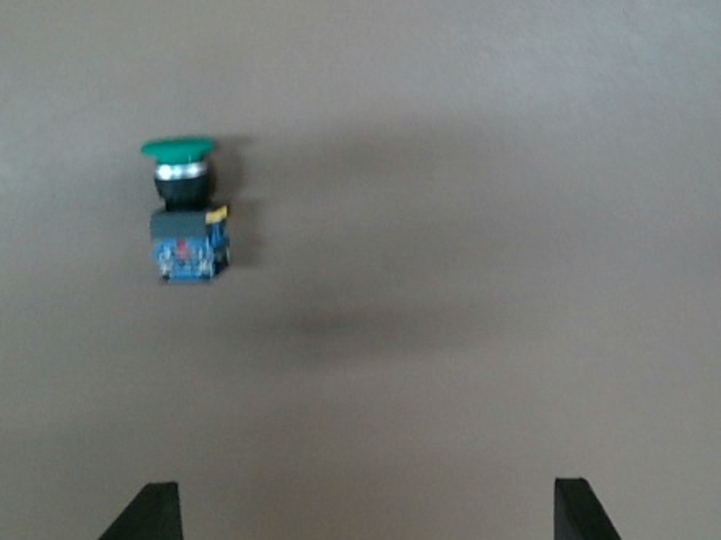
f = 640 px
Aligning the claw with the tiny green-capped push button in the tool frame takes 11.5 cm to the left and 9.8 cm up.
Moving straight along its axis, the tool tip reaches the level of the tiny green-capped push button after 19.2 cm.
